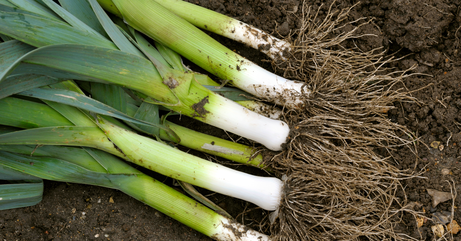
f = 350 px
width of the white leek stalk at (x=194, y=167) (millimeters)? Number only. 30
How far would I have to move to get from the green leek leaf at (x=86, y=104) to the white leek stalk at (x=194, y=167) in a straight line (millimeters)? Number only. 136
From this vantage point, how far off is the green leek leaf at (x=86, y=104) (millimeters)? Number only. 367
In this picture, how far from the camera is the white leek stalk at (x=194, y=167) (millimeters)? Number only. 406
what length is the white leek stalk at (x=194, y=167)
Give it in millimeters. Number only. 227
